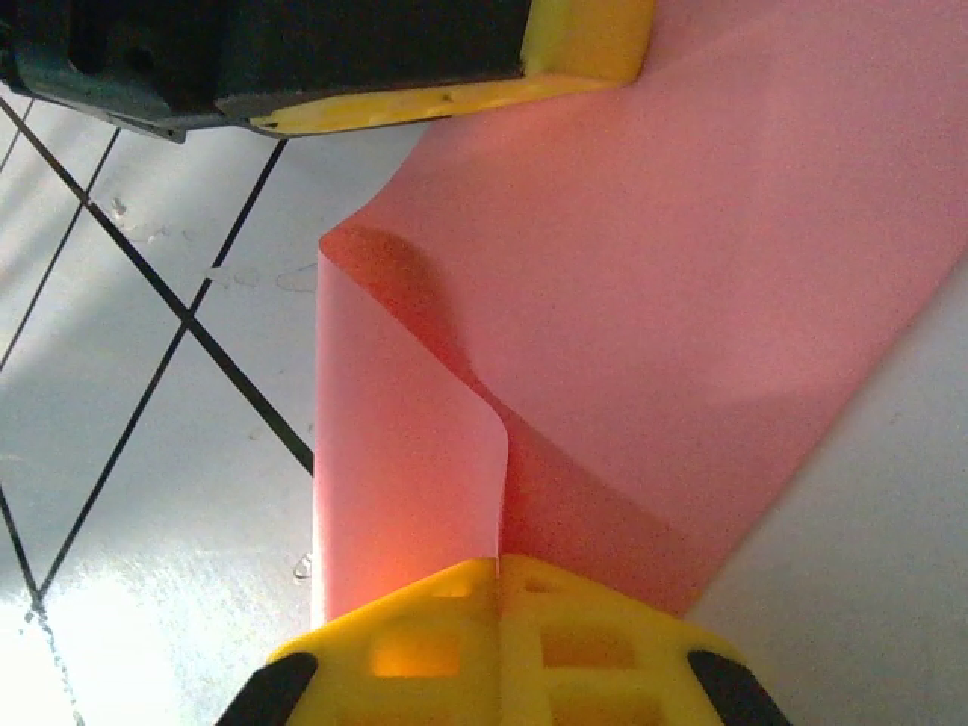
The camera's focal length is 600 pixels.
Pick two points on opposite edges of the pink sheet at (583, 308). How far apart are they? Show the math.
Real size: about 10.7 cm
Edge pixels: (321, 308), (917, 308)
Size in the image = 917 - 321 = 596 px
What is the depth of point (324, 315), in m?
0.13
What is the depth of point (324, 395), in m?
0.13
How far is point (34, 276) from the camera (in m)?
0.23
